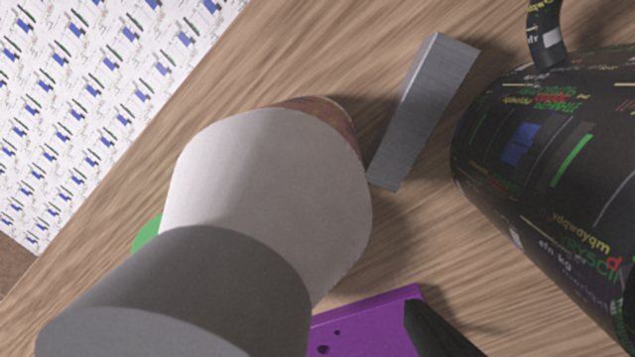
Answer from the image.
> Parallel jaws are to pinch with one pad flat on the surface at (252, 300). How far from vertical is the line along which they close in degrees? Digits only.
90
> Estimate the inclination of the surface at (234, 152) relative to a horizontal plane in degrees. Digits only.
61
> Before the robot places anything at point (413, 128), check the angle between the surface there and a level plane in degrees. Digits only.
0
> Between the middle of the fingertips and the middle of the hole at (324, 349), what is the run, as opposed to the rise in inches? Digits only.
5
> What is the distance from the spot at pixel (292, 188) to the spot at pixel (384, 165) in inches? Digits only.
4
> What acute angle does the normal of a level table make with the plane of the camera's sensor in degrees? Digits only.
67
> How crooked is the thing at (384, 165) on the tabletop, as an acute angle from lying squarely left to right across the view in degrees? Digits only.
69
